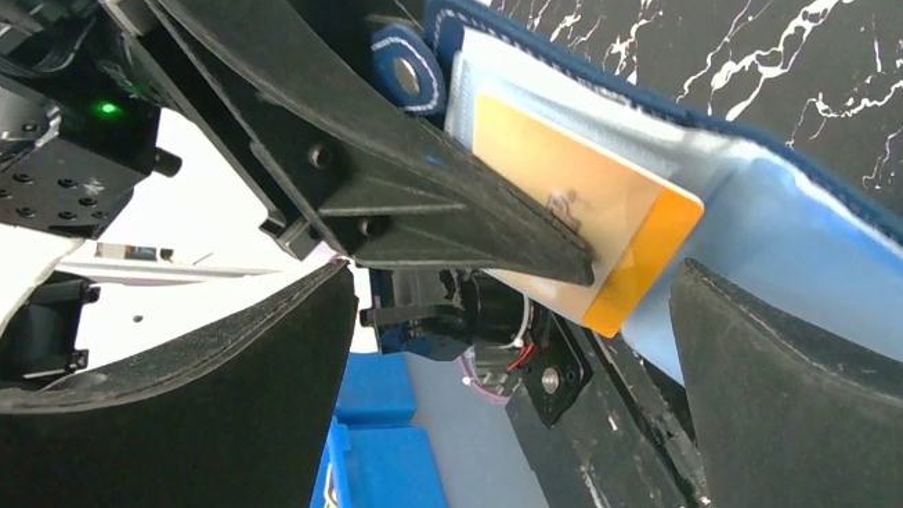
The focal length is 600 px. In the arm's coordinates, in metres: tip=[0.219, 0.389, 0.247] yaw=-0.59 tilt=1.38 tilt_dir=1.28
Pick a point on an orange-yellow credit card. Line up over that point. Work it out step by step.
Orange-yellow credit card: pixel (629, 213)
Where the gripper would land: (527, 269)
Gap right in the image ≈ 0.036 m
Gap up in the image ≈ 0.006 m
Image right, in the arm's axes = (cos(yaw), sin(yaw)) = (cos(-0.59), sin(-0.59)) = (0.831, -0.556)
Image up, in the arm's axes = (-sin(yaw), cos(yaw)) = (0.556, 0.831)
Move = gap right × image right + gap up × image up = 0.036 × (0.831, -0.556) + 0.006 × (0.556, 0.831) = (0.033, -0.015) m
Goal = tip + move = (0.219, 0.389) + (0.033, -0.015) = (0.252, 0.374) m
Distance to move = √(0.033² + (-0.015)²) = 0.036 m
Lined up before moving (within 0.02 m)? 0.036 ≥ 0.02, so no
